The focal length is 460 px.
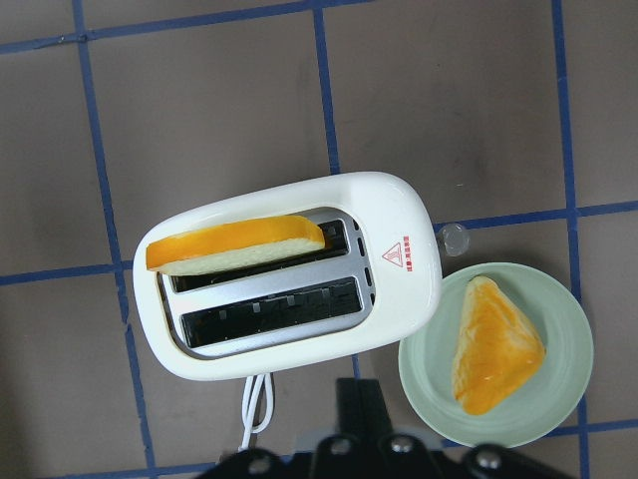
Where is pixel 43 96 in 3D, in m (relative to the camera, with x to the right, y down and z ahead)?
(-0.289, -0.149, 0.481)

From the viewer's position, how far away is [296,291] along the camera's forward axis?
14.23 inches

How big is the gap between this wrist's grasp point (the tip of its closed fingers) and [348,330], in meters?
0.169

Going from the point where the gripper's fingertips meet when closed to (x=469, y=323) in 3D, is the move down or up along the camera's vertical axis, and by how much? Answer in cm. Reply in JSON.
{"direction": "down", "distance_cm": 2.6}

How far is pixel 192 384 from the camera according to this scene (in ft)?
1.686

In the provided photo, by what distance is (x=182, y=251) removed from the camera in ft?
0.840

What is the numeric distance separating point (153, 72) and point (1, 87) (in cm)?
16.2

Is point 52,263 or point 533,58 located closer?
point 533,58

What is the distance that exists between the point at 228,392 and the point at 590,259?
0.414 metres

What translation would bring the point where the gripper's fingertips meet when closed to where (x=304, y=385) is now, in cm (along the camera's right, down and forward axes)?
(-3.0, 10.2, 34.8)

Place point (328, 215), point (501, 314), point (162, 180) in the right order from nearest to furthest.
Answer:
point (328, 215) → point (501, 314) → point (162, 180)

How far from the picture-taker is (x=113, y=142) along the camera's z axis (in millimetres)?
485

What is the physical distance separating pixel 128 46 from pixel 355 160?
260 mm

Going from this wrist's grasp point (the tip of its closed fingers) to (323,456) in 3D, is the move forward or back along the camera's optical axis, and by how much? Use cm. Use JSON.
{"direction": "back", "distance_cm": 5.0}

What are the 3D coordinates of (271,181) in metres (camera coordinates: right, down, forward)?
(-0.052, -0.061, 0.486)

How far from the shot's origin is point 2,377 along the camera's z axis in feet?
1.703

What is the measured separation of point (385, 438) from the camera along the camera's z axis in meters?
0.118

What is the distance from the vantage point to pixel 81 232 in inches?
19.56

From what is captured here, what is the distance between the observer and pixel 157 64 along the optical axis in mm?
475

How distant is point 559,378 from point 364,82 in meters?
0.372

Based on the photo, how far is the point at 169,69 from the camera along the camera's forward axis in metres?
0.475

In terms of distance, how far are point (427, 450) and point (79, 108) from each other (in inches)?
19.58

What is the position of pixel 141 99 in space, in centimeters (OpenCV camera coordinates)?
(-18.6, -14.5, 47.9)

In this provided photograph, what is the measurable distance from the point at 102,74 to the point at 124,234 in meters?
0.166

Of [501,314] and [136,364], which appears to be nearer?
[501,314]

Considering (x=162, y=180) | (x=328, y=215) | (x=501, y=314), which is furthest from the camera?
(x=162, y=180)

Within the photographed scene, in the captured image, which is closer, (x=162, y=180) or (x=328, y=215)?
(x=328, y=215)
